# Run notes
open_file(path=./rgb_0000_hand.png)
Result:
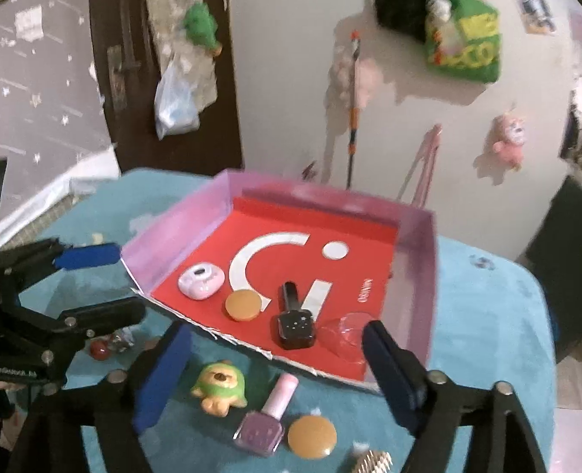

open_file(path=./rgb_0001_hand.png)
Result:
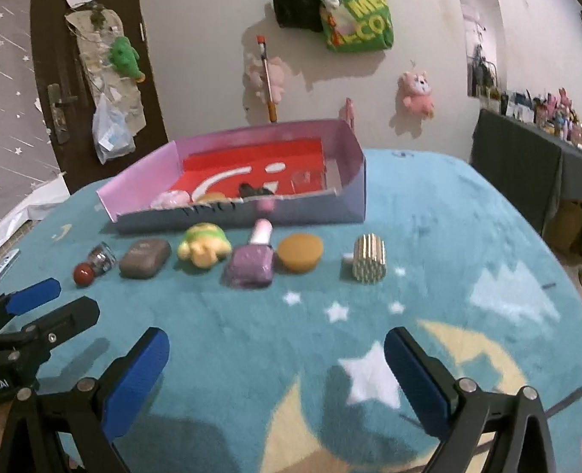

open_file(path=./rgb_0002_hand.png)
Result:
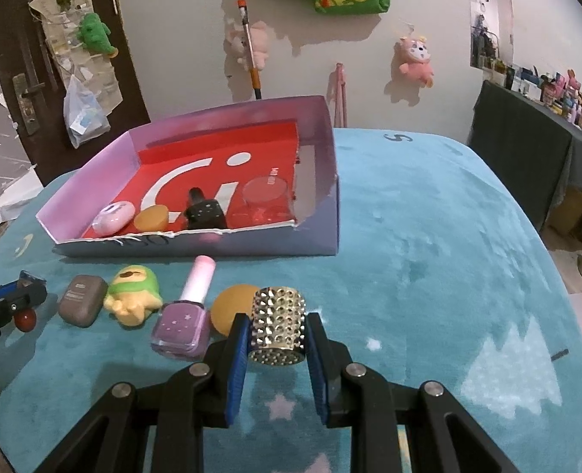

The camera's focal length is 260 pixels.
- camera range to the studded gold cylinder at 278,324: 106 millimeters
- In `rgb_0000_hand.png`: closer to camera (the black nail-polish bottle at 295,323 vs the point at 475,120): the black nail-polish bottle at 295,323
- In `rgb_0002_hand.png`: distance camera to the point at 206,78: 1114 millimeters
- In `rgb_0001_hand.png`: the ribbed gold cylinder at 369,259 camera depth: 179 millimeters
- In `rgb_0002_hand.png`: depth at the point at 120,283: 152 millimeters
